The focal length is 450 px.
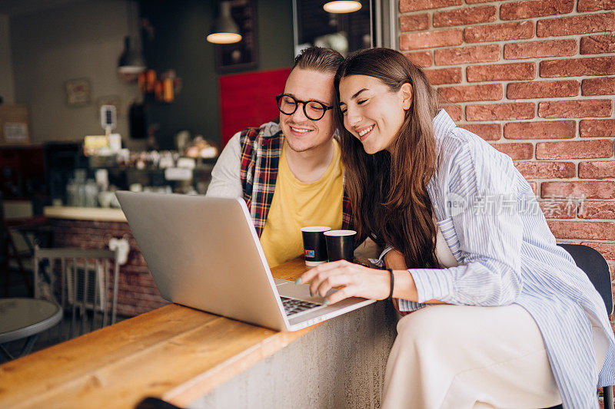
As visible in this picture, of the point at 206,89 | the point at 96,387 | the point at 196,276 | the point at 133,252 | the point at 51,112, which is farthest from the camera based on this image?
the point at 51,112

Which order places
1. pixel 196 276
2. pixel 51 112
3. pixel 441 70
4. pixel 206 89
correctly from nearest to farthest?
1. pixel 196 276
2. pixel 441 70
3. pixel 206 89
4. pixel 51 112

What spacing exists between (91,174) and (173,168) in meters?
0.84

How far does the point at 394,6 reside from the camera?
2.01 m

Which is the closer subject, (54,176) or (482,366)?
(482,366)

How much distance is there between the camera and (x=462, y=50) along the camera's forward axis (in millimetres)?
1932

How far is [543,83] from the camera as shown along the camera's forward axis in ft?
6.02

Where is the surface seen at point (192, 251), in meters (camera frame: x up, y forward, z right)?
(-0.10, 0.99, -0.25)

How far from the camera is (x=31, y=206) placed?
5.82 metres

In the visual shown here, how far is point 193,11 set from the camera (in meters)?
5.87

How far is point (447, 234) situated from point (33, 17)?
7.88 m

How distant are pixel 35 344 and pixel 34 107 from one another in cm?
520

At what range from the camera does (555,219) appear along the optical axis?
1890 millimetres

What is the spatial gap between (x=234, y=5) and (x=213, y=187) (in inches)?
168

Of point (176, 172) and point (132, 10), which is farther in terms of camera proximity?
point (132, 10)

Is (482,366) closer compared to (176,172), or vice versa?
(482,366)

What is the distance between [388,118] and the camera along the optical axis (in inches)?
52.9

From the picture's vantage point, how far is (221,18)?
4641 mm

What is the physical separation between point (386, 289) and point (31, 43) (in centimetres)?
793

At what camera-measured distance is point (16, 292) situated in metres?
4.79

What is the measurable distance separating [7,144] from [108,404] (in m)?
7.64

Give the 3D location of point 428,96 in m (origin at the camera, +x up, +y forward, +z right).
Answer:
(0.33, 1.36, 0.37)

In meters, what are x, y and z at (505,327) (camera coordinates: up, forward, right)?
(-0.29, 1.08, 0.47)
